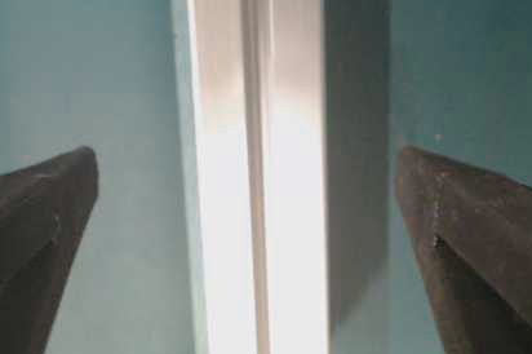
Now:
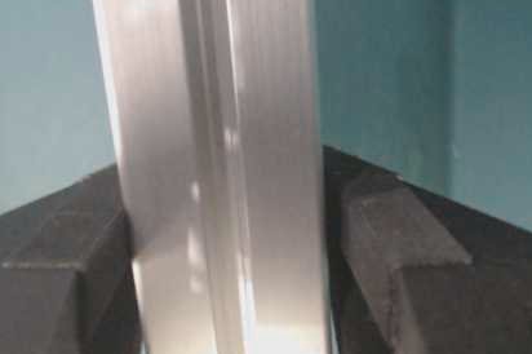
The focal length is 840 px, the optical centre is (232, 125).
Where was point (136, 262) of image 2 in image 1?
moved
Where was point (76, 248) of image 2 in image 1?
on the gripper
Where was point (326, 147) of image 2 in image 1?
moved
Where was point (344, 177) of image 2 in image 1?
on the gripper
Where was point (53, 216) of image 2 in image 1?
on the gripper
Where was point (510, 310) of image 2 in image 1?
on the gripper
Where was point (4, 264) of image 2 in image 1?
on the gripper
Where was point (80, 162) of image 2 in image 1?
[96, 139]
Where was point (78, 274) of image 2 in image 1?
on the gripper
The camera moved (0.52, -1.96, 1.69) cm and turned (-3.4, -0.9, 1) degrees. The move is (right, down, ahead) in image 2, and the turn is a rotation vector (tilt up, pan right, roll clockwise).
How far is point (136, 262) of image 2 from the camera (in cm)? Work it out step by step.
Same point in image 1: it moved, so can't triangulate
Depth by eye ≈ 11.9 cm
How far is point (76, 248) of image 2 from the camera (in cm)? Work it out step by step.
Same point in image 1: it moves with the camera, so can't triangulate
Depth by eye ≈ 9.9 cm
